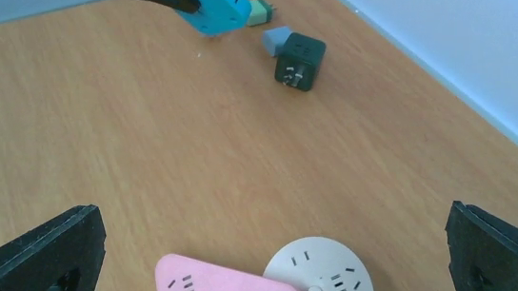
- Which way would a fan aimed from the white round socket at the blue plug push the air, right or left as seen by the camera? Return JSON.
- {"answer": "left"}
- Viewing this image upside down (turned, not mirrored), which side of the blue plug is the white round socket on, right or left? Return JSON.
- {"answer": "left"}
